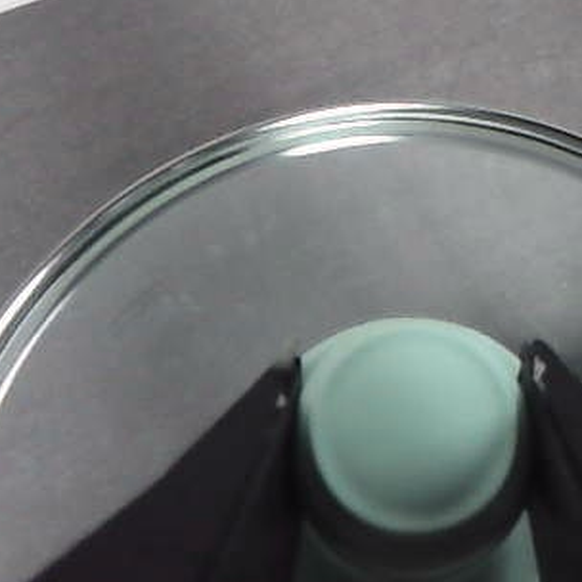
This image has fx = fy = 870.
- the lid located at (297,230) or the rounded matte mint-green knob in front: the rounded matte mint-green knob
